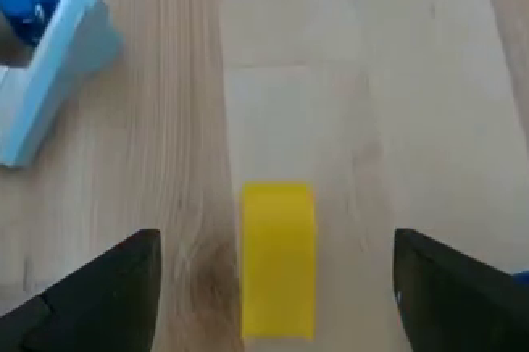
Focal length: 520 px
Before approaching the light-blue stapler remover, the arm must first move 7.7 cm to the left and 3.4 cm up.
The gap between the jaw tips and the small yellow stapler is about 1.3 cm.
